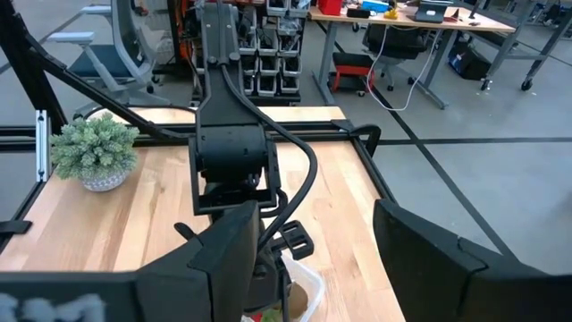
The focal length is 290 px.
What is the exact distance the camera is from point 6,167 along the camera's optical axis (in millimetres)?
624

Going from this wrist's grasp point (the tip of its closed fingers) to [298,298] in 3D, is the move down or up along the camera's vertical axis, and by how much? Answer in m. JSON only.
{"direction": "down", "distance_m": 0.183}

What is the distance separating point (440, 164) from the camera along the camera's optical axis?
7.142 ft

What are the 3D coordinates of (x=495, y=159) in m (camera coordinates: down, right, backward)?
(-0.021, 1.659, -2.285)

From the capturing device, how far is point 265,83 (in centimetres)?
241.0

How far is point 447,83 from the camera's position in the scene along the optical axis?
10.938 ft

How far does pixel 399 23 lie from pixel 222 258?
101.62 inches

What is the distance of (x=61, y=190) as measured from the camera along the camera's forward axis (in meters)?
0.593

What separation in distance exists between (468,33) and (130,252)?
4466 millimetres

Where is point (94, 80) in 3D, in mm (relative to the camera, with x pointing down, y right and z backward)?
(-534, -1253, -1867)

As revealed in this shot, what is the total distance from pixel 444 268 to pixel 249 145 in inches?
8.20

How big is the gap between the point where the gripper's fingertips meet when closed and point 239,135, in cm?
16.4

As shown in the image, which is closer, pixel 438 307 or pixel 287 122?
pixel 438 307

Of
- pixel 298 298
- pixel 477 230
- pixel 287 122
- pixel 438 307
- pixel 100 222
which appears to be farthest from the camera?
pixel 477 230

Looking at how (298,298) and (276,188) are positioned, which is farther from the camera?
(298,298)

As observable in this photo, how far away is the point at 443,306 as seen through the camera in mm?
65

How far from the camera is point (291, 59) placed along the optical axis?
2328 mm

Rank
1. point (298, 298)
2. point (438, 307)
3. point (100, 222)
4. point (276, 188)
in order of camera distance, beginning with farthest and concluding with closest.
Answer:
1. point (100, 222)
2. point (298, 298)
3. point (276, 188)
4. point (438, 307)

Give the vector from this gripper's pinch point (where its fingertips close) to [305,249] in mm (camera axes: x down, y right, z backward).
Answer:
(94, 13, -263)

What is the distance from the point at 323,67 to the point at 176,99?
4.521 feet

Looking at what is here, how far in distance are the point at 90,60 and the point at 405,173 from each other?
224.3cm

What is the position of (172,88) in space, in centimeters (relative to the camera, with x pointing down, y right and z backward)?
(-65.4, -102.0, -258.2)

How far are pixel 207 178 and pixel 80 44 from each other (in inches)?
76.04

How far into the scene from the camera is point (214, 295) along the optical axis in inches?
2.41

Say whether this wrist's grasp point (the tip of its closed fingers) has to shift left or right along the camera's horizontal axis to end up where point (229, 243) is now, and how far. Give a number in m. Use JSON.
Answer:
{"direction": "left", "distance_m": 0.025}

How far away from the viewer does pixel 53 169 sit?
2.082ft

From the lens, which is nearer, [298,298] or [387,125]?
[298,298]
